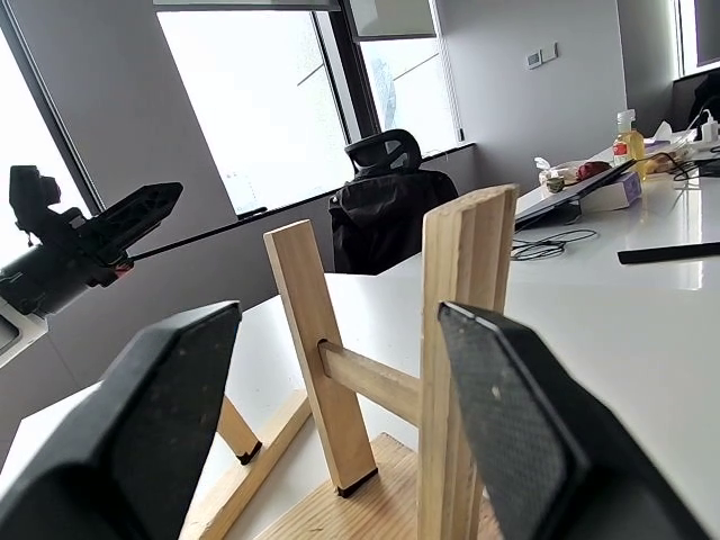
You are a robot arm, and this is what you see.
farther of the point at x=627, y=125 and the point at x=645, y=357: The point at x=627, y=125
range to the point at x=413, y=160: 104.5 centimetres
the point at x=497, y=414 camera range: 7.1 centimetres
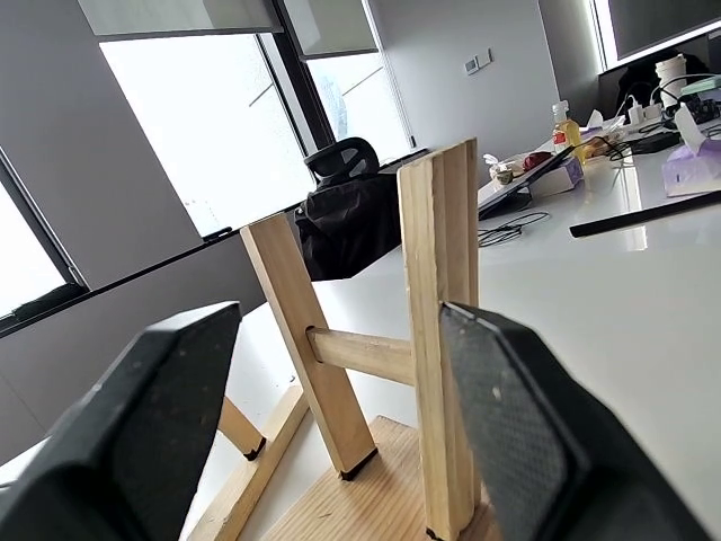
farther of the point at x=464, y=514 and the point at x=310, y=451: The point at x=310, y=451
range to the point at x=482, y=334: 7.8 centimetres
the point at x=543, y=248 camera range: 59.2 centimetres
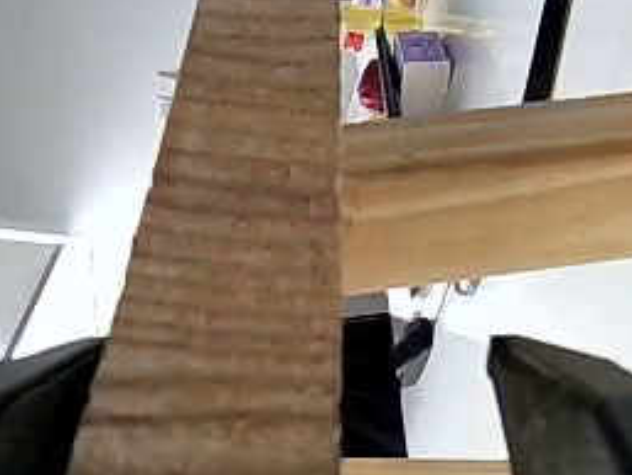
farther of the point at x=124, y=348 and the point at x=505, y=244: The point at x=505, y=244
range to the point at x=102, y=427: 7.7 centimetres
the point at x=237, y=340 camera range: 8.6 centimetres
